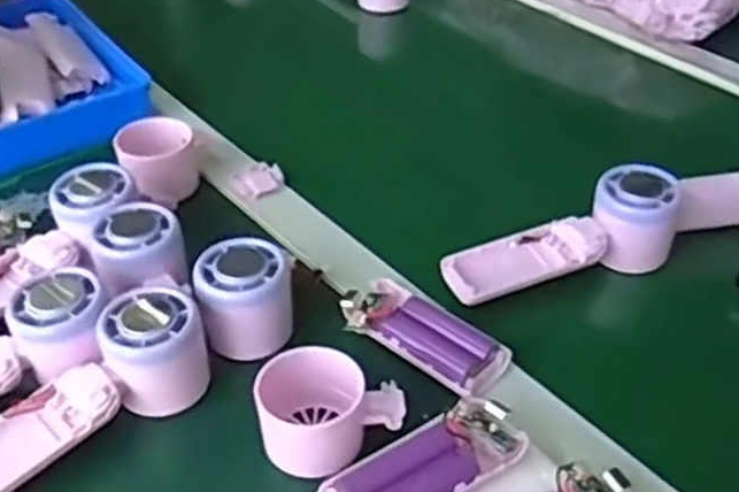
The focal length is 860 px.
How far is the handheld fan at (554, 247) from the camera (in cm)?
57.4
